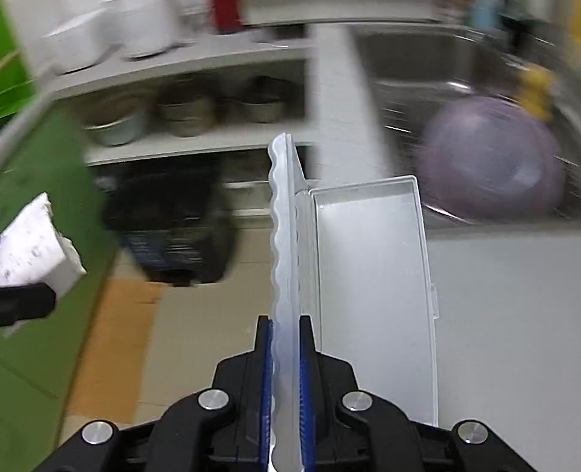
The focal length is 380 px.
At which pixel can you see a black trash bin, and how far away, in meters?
(170, 232), 1.173 meters

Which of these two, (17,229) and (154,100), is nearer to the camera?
(17,229)

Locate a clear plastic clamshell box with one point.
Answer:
(371,280)

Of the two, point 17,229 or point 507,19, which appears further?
point 507,19

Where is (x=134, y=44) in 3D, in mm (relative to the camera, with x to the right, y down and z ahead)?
(-498, -616, 1015)

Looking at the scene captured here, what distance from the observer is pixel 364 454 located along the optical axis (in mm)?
66

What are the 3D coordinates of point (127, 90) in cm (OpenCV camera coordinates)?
(-69.3, -62.2, 140.7)

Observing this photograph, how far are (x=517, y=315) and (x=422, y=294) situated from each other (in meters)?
0.221

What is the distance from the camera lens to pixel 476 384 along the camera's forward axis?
0.281 metres

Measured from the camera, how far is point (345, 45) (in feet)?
2.598

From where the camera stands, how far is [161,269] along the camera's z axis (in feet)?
4.486

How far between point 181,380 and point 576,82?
1.376 meters

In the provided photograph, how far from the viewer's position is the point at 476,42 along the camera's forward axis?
2.657ft

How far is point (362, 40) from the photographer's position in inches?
33.99

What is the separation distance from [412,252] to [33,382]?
4.068 feet

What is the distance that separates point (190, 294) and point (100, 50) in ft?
3.272

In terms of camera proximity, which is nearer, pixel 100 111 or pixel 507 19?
pixel 507 19

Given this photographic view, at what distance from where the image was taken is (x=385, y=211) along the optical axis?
0.190m

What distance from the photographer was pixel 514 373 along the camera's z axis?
28.0cm
